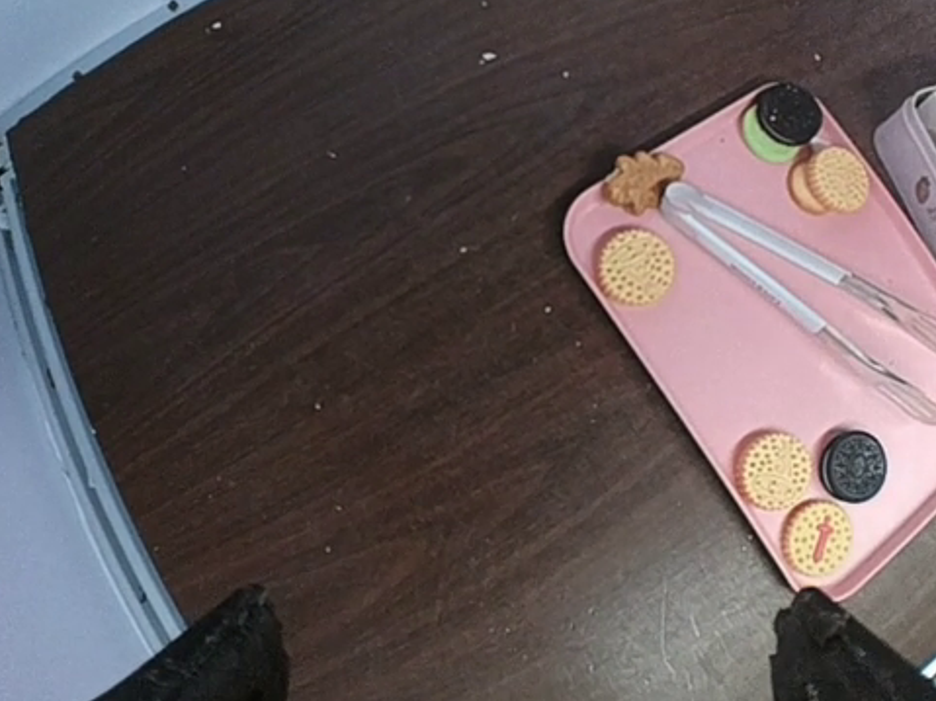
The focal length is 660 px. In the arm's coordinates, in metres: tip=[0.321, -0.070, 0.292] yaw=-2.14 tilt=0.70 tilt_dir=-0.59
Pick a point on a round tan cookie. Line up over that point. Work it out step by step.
Round tan cookie: pixel (815, 536)
Going straight down, the gripper lands at: (519, 514)
Error right in the picture ≈ 0.182 m
Error up in the picture ≈ -0.020 m
Picture right, in the arm's axes = (cos(yaw), sin(yaw)) = (cos(-2.14), sin(-2.14)) = (-0.539, -0.842)
Picture up, in the arm's axes = (-sin(yaw), cos(yaw)) = (0.842, -0.539)
Move = error right × picture right + error up × picture up = 0.182 × (-0.539, -0.842) + (-0.020) × (0.842, -0.539) = (-0.115, -0.142) m
Target = tip + move = (0.321, -0.070) + (-0.115, -0.142) = (0.206, -0.212) m
Distance to move = √((-0.115)² + (-0.142)²) = 0.183 m
Lined up before moving (within 0.02 m)? 0.183 ≥ 0.02, so no
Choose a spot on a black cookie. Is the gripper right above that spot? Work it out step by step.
Black cookie: pixel (854, 465)
Going straight down, the gripper lands at: (519, 514)
Error right in the picture ≈ 0.208 m
Error up in the picture ≈ 0.022 m
Picture right, in the arm's axes = (cos(yaw), sin(yaw)) = (cos(-2.14), sin(-2.14)) = (-0.539, -0.842)
Picture up, in the arm's axes = (-sin(yaw), cos(yaw)) = (0.842, -0.539)
Move = error right × picture right + error up × picture up = 0.208 × (-0.539, -0.842) + 0.022 × (0.842, -0.539) = (-0.094, -0.187) m
Target = tip + move = (0.321, -0.070) + (-0.094, -0.187) = (0.227, -0.257) m
Distance to move = √((-0.094)² + (-0.187)²) = 0.209 m
Lined up (within 0.02 m)? 0.209 ≥ 0.02, so no
